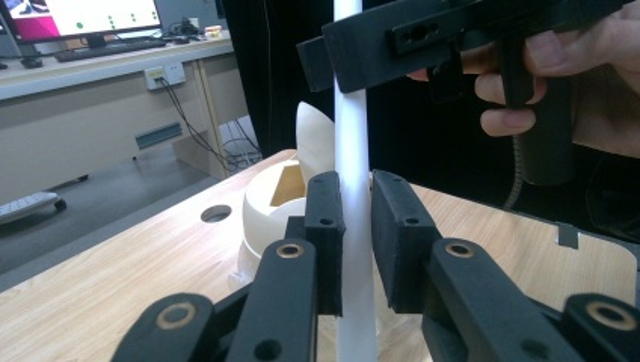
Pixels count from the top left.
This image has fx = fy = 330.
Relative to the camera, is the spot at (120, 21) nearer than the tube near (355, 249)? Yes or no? no
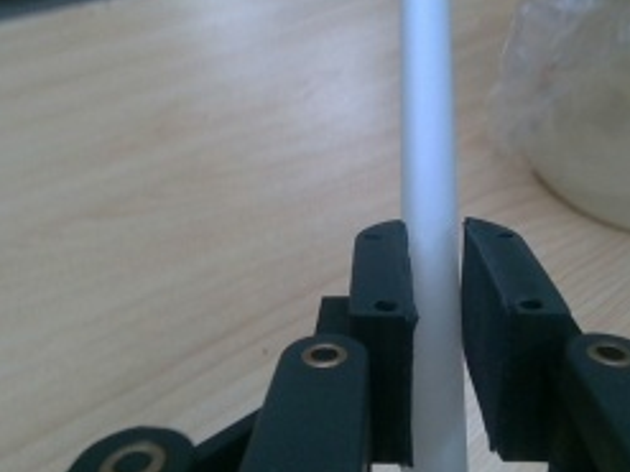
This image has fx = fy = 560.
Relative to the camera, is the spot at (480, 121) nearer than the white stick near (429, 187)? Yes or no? no
